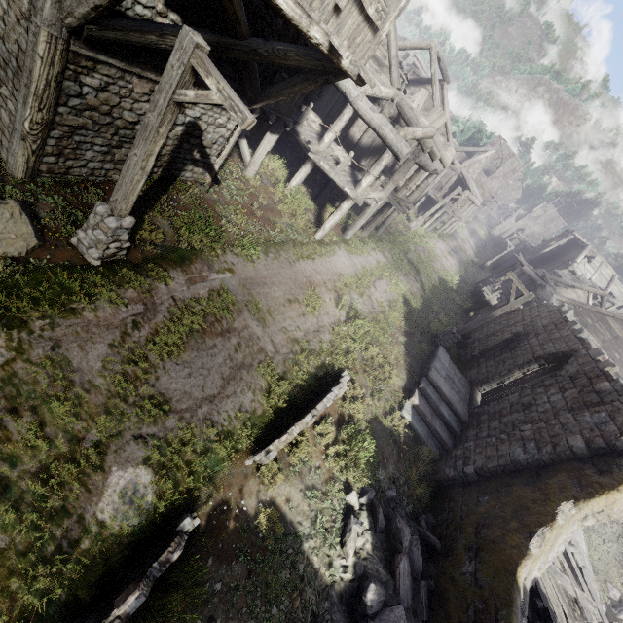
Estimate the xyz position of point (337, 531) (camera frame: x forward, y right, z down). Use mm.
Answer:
(7109, 589, 5010)

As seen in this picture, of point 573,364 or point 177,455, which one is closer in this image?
point 177,455

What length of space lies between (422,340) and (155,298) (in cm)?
1239

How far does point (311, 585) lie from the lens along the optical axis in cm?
620

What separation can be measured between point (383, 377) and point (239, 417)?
589 cm

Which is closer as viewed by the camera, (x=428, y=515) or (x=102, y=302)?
(x=102, y=302)

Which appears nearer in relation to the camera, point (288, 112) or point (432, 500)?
point (432, 500)

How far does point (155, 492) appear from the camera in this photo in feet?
17.3

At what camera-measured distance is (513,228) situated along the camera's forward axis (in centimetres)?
6669

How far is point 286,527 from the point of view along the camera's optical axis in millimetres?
6465

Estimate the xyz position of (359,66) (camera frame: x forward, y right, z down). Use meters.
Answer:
(7.16, 1.11, -5.62)

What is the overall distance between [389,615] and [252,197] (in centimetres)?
1264

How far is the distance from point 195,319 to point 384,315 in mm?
8663

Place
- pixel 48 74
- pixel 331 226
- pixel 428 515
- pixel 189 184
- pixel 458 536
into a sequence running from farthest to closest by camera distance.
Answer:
pixel 331 226
pixel 189 184
pixel 428 515
pixel 458 536
pixel 48 74

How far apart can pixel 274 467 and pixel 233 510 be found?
1165mm

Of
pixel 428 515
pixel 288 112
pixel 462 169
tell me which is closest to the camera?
pixel 428 515

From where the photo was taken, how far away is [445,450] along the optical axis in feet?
37.1

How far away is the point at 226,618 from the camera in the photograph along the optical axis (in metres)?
5.15

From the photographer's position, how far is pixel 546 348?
13.0 metres

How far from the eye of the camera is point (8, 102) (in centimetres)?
612

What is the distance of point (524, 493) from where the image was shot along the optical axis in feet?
25.6

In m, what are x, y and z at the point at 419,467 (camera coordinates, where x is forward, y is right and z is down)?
(10.04, 3.47, 5.04)

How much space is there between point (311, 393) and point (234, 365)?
8.01ft
